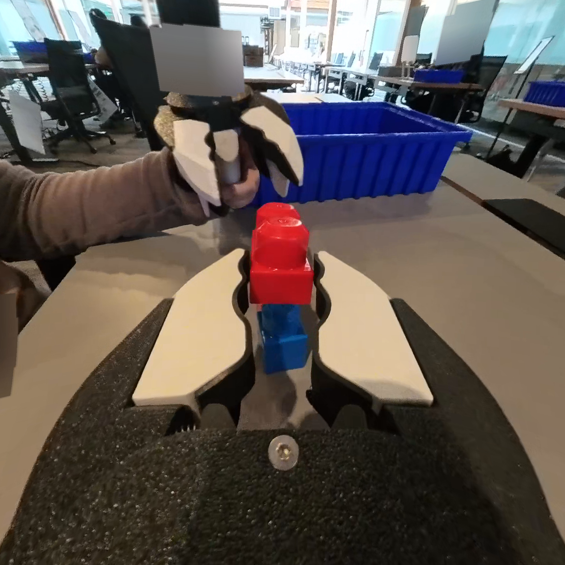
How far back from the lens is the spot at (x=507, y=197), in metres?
Close to 0.460 metres.
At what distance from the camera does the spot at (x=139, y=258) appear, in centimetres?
30.3 centimetres or so.
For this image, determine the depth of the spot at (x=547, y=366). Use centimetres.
About 21.2 centimetres from the camera.
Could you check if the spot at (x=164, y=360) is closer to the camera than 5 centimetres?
No
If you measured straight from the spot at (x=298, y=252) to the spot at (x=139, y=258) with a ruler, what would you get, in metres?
My estimate is 0.250 metres.
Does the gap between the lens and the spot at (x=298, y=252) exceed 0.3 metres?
No
